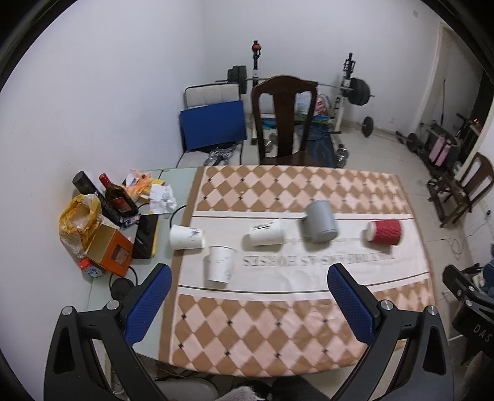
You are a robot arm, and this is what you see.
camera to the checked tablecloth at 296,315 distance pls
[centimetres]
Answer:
40.8 centimetres
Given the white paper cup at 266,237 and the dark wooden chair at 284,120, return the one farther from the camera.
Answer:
the dark wooden chair
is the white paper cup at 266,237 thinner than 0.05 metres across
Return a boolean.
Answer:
false
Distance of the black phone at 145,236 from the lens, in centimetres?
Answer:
52.9 centimetres
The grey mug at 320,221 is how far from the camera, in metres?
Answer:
0.479 metres
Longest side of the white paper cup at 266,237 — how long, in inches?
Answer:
3.6 inches
